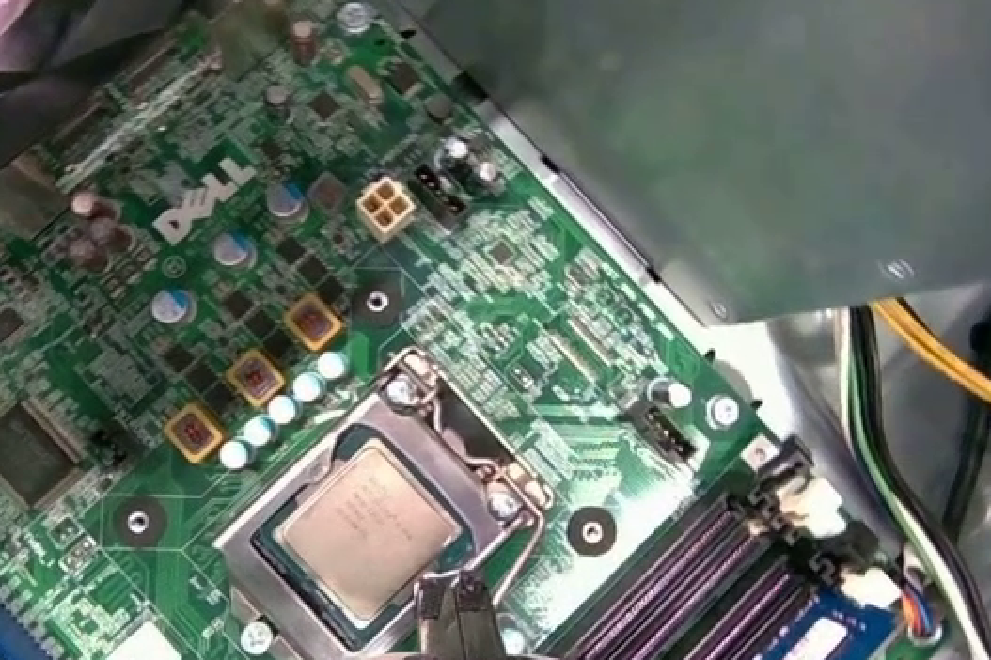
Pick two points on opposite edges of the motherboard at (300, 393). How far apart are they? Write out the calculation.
True size: about 16.2 cm
Opposite edges: (3, 658), (540, 181)
Size in pixels = sqrt((540 - 3)^2 + (658 - 181)^2) = 718 px
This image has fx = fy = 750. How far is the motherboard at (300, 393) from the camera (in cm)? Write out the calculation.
Depth = focal length * true size / size in pixels = 750 * 16.2 / 718 = 16.9 cm
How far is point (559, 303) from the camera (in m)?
0.182
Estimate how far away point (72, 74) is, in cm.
12.5
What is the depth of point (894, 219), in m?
0.111
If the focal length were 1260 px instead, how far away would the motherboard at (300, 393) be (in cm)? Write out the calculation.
Depth = focal length * true size / size in pixels = 1260 * 16.2 / 718 = 28.4 cm
